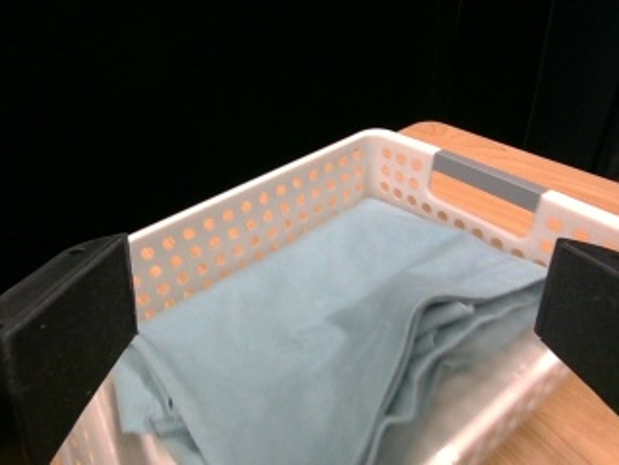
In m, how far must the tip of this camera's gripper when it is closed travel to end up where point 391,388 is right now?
0.101

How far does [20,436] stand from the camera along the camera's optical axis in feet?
0.187

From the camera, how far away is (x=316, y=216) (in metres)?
0.347

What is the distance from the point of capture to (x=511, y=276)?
9.24 inches

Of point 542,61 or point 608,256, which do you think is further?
point 542,61

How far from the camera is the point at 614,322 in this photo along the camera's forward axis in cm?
6.7

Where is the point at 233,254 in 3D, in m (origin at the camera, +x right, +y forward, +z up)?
(-0.057, 0.311, -0.016)

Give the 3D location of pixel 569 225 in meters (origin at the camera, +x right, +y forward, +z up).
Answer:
(0.147, 0.243, 0.004)

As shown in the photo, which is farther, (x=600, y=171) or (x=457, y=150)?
(x=600, y=171)

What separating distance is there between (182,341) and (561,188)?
0.359 metres

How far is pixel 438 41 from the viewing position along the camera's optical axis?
127.2 centimetres

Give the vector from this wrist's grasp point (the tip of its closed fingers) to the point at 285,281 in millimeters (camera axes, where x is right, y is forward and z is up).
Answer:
(-21, 176, -27)

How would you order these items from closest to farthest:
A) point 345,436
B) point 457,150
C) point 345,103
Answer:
point 345,436, point 457,150, point 345,103

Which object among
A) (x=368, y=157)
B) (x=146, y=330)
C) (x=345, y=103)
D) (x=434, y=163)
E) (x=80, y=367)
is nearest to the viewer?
(x=80, y=367)

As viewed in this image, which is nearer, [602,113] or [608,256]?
[608,256]

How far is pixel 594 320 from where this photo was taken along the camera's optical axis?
0.232 ft

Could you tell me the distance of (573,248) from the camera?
75 millimetres

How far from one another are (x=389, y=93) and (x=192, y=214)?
3.796 feet

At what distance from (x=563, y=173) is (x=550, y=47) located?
1010mm

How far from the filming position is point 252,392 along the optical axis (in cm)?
22.0

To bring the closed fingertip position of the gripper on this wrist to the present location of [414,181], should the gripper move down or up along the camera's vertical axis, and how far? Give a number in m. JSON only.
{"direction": "up", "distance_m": 0.046}

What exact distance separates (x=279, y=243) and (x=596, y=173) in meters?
1.447

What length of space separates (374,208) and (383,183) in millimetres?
31

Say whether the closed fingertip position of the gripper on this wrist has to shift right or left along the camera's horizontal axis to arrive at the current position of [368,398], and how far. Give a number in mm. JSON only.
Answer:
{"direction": "right", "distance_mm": 23}

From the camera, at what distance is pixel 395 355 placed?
193mm

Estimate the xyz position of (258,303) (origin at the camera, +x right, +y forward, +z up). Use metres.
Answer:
(-0.034, 0.275, -0.046)

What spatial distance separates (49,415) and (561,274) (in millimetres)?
89
